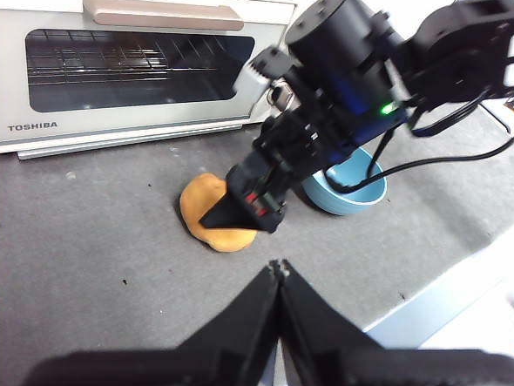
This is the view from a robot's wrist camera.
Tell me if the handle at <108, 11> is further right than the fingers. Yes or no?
no

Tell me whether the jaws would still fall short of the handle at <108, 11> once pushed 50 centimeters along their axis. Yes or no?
no

